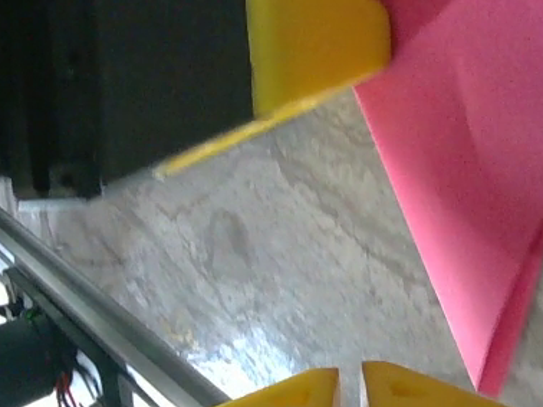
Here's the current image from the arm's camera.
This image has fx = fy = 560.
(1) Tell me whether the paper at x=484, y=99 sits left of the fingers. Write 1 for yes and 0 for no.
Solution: 0
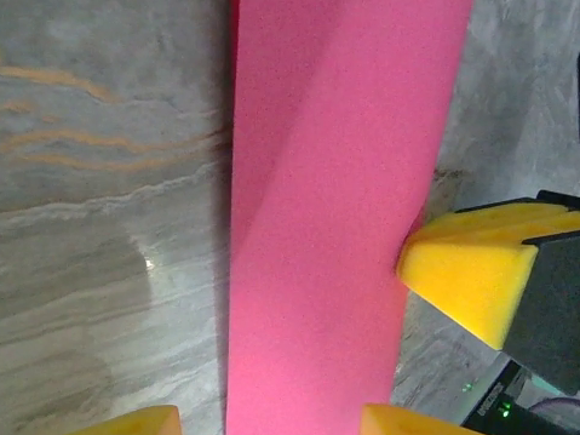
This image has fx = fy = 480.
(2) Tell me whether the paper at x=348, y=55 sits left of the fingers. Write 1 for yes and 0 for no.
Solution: 0
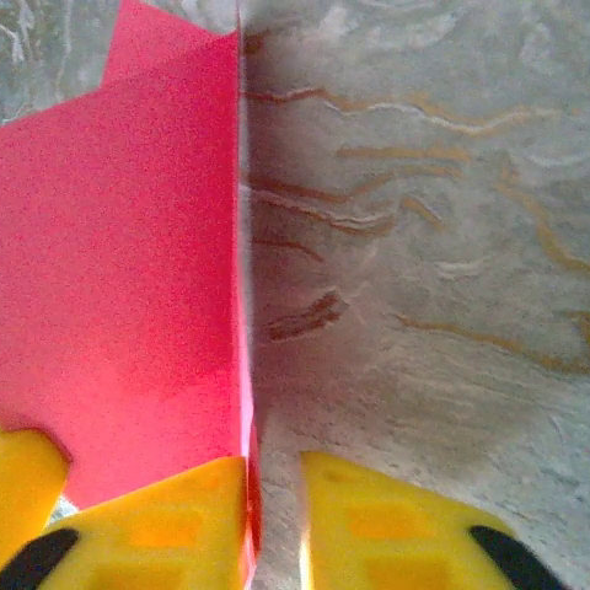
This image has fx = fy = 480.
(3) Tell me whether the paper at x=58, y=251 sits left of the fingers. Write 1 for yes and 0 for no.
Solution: 1
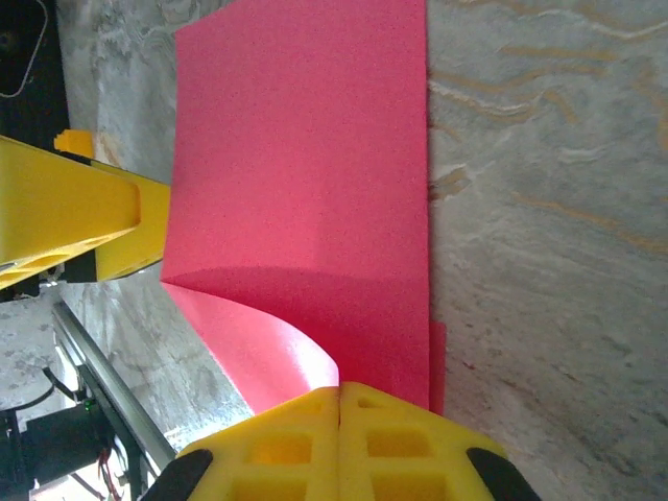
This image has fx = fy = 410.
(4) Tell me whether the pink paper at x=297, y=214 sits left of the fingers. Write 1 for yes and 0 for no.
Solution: 1
